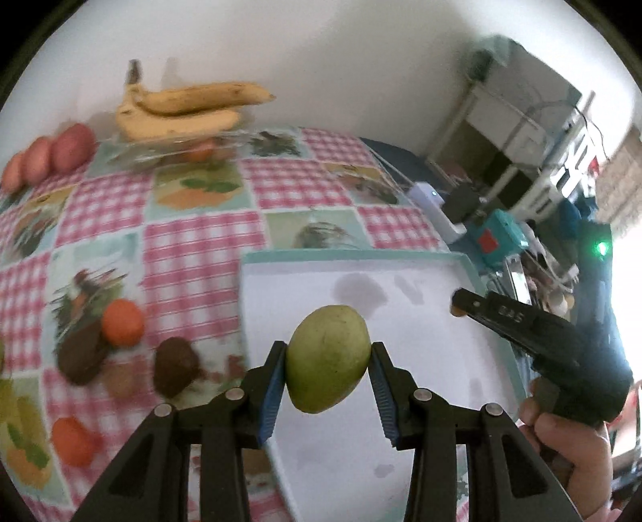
the spot at pixel [366, 161] or the spot at pixel [294, 375] in front: the spot at pixel [294, 375]
the spot at pixel [417, 327] to the spot at pixel [175, 102] straight line: 389 millimeters
sensor-to-spot at pixel [455, 404] distance: 207 millimeters
depth at the spot at pixel [123, 284]: 161 millimeters
